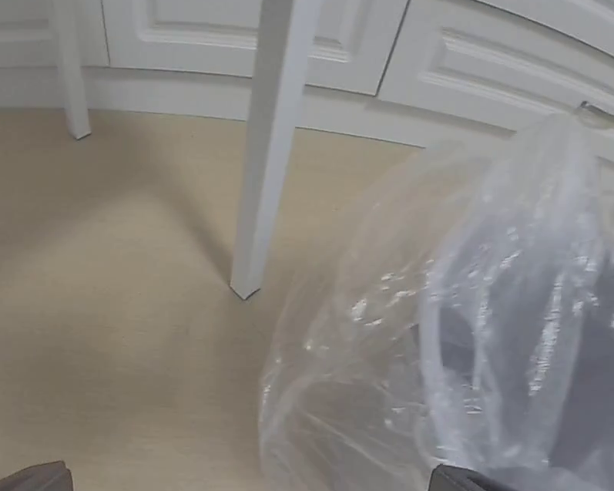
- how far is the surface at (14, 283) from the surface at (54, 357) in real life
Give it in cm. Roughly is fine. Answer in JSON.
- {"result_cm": 11}
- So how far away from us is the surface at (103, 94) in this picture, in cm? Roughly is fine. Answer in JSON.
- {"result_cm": 56}
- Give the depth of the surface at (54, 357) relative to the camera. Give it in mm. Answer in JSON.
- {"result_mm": 342}
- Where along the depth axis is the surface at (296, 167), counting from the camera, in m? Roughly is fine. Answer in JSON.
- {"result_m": 0.59}
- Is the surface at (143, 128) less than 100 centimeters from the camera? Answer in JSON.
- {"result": true}
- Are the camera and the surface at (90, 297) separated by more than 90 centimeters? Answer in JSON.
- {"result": false}
